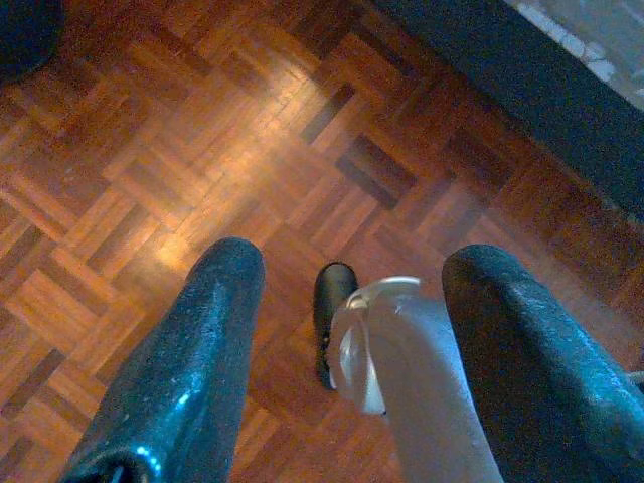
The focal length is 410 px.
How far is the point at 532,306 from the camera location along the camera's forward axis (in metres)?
0.071

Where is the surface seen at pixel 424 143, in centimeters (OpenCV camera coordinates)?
(17.4, -16.4, 68.6)

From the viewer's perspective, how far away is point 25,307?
2.051ft

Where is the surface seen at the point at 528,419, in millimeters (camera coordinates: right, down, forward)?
(34, 29, 65)

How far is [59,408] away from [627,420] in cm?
75.0

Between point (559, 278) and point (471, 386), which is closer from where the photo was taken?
point (471, 386)

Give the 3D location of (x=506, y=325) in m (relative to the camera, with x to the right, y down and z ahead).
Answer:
(0.033, 0.015, 0.072)

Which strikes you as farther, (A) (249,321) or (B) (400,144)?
(B) (400,144)

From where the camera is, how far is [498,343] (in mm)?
75

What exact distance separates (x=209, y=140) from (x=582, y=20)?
0.527 metres

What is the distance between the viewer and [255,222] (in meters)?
0.656

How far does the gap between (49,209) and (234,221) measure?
289mm

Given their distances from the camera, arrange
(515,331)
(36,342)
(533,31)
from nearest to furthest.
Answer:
1. (515,331)
2. (533,31)
3. (36,342)

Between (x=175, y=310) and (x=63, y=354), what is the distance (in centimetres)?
68.8

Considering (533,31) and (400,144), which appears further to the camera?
(400,144)

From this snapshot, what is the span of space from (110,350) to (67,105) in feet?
1.300

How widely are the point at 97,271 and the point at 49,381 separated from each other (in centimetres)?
18.1

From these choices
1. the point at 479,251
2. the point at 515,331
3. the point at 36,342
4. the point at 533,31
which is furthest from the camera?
the point at 36,342

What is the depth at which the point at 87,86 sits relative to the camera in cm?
65.4

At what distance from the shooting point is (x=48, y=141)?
25.39 inches

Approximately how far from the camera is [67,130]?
648 millimetres

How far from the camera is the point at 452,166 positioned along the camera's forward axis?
2.254 feet

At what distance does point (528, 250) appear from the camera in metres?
0.689
